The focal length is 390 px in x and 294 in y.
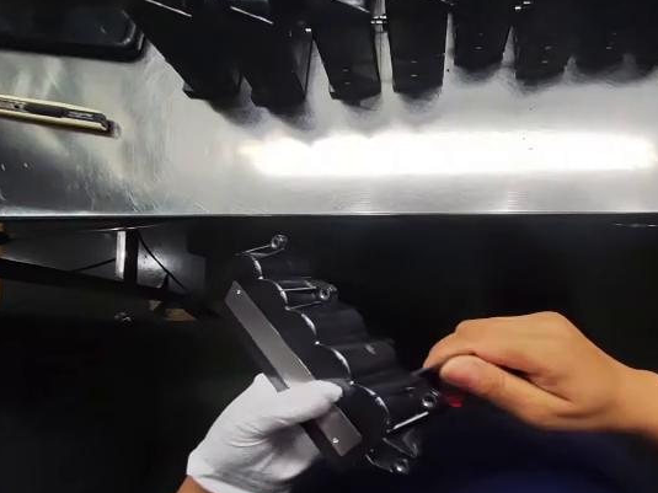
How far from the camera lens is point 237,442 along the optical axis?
0.628ft

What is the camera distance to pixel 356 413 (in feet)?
0.548

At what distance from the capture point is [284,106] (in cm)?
34.4

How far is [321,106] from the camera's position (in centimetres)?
33.9

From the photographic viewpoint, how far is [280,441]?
0.210 metres

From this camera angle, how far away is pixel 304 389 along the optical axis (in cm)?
18.8
